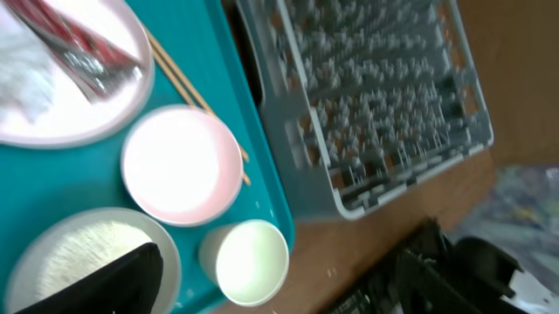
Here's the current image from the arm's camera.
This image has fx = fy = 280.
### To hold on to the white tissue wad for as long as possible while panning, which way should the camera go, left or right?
left

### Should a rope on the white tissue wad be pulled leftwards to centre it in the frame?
no

